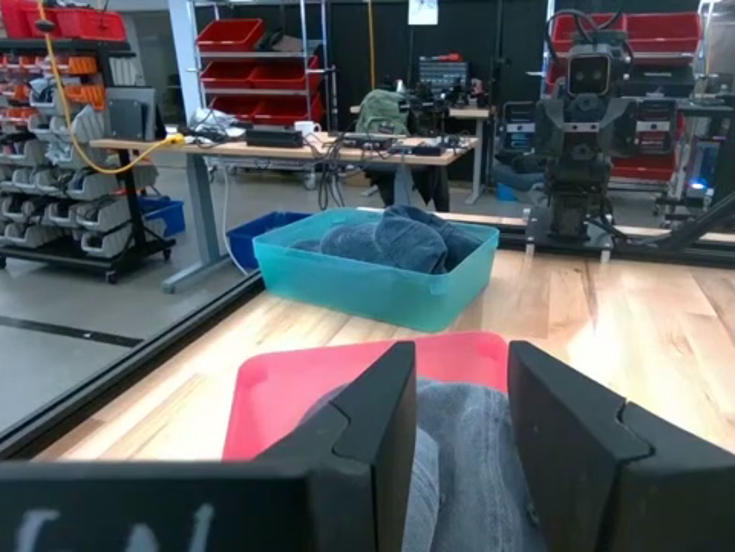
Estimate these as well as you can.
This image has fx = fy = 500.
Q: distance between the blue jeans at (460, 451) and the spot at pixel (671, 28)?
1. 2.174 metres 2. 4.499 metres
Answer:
2.
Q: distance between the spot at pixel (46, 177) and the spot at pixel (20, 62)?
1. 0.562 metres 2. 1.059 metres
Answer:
1.
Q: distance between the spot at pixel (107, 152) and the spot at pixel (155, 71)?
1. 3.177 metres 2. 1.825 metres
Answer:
1.
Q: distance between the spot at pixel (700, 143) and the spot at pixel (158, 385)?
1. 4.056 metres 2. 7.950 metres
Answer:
1.
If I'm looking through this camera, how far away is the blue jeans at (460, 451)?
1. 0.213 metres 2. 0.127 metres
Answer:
1.
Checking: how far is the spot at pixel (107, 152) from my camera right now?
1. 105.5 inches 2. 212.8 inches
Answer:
1.
